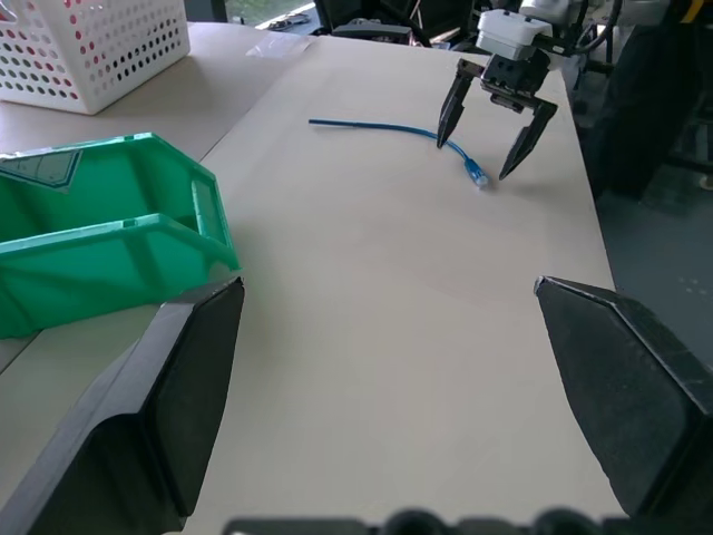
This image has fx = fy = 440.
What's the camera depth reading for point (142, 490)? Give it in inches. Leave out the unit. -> 2.5
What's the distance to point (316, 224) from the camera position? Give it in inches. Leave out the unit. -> 14.9
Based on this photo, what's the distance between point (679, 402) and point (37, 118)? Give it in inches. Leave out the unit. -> 24.6
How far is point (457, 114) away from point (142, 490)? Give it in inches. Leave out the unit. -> 17.1
